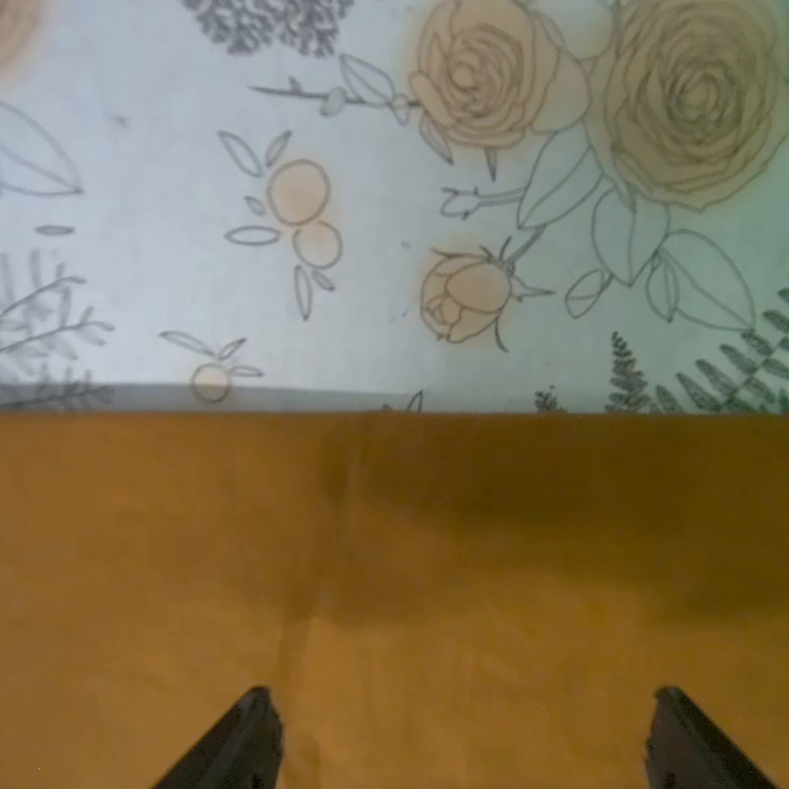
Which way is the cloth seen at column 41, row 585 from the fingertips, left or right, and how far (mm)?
98 mm left

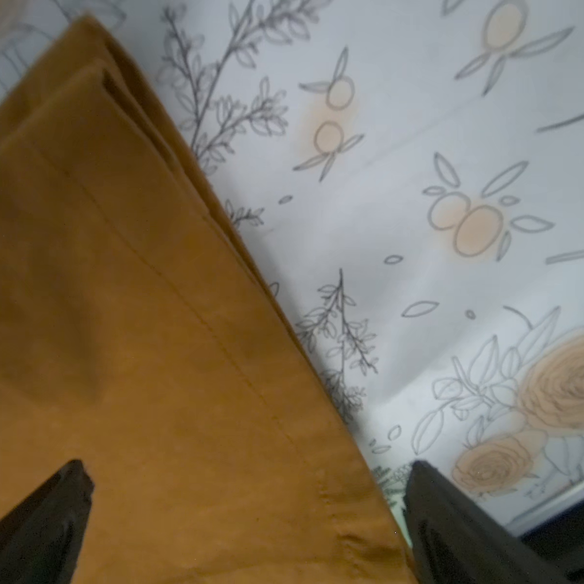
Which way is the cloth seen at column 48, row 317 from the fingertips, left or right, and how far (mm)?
62 mm left

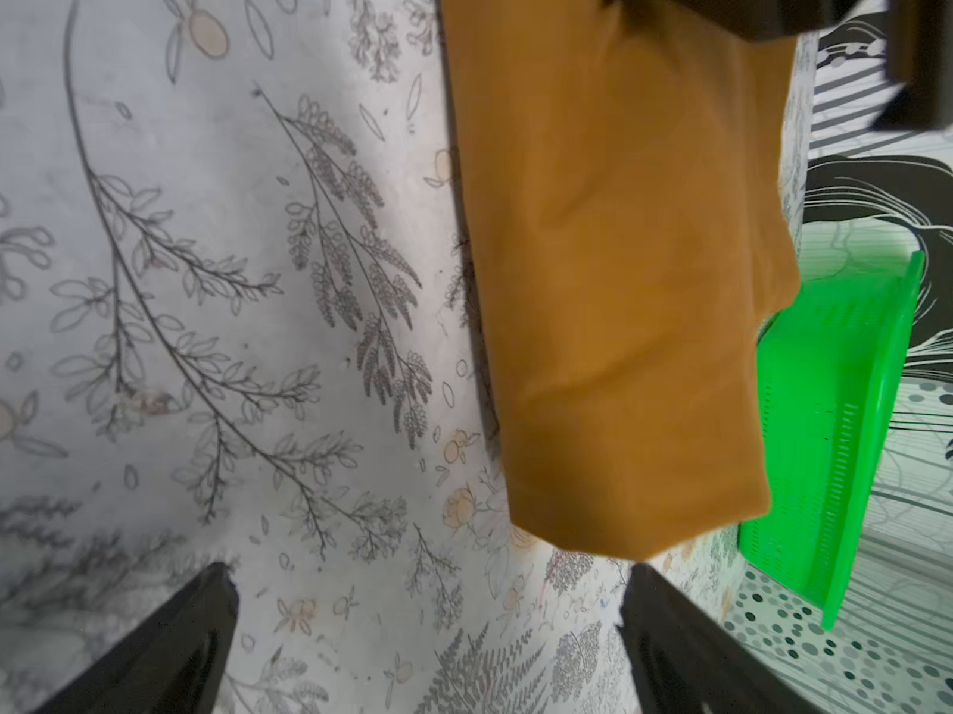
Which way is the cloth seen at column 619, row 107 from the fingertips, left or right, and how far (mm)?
58 mm right

